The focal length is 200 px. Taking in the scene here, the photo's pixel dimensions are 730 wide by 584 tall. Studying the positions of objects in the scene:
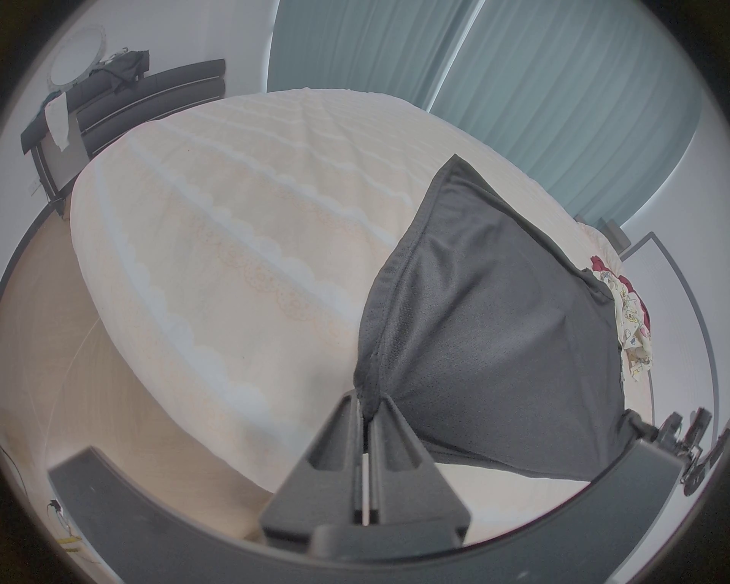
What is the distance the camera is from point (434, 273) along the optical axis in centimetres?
14.6

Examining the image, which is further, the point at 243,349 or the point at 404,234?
the point at 404,234

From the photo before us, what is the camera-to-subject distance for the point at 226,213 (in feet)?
0.441

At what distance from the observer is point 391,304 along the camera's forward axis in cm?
12.0

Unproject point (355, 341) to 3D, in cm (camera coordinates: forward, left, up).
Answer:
(11.4, 0.6, -2.9)

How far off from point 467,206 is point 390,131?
0.979 feet

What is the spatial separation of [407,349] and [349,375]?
36 millimetres

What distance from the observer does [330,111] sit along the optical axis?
358 millimetres

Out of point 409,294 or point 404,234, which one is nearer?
point 409,294

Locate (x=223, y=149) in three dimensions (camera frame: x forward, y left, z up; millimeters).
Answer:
(183, 180, 182)

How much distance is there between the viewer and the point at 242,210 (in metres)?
0.141

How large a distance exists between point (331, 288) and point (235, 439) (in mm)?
103

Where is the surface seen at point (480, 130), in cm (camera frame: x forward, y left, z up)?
(99.8, -79.9, 111.9)

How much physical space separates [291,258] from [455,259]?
13.3 cm

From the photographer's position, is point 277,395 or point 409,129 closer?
point 277,395

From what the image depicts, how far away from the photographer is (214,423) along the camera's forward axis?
7.3 cm

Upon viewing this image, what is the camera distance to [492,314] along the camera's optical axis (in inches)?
5.63

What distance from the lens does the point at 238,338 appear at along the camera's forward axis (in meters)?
0.097

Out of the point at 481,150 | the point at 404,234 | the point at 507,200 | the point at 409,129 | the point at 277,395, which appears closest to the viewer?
the point at 277,395

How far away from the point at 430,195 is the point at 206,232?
23.5 centimetres

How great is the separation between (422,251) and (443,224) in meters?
0.058

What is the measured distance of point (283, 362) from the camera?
9.8 cm

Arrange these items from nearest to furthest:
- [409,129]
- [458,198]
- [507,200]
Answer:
[458,198], [507,200], [409,129]
